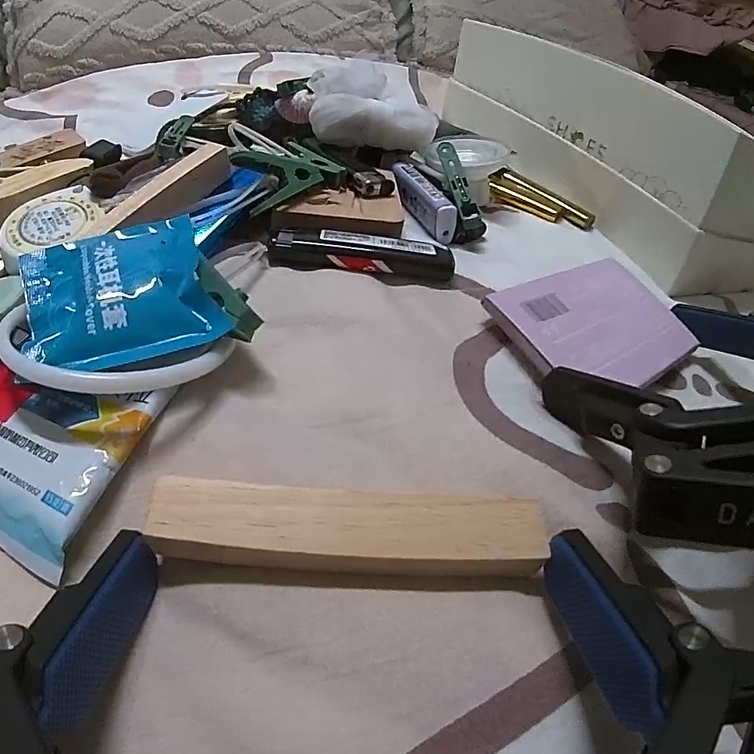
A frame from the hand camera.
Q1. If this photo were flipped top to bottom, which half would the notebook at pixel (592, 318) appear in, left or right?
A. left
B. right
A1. B

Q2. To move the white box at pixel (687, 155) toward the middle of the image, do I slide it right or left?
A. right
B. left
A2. B

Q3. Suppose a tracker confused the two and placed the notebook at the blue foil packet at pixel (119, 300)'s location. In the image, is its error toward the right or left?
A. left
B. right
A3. A

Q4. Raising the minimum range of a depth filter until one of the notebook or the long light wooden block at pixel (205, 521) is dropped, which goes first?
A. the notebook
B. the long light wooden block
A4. B

